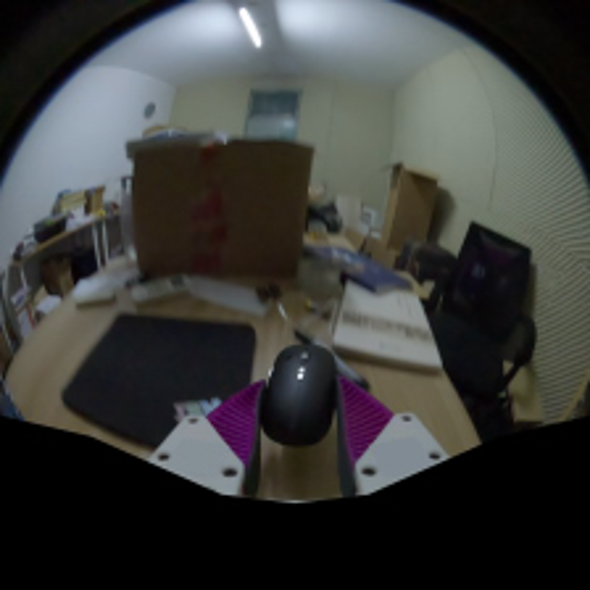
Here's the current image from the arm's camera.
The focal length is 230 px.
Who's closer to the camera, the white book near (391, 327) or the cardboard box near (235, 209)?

Closer: the white book

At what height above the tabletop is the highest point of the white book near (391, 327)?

It reaches 0.018 meters.

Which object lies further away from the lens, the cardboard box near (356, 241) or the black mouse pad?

It would be the cardboard box.

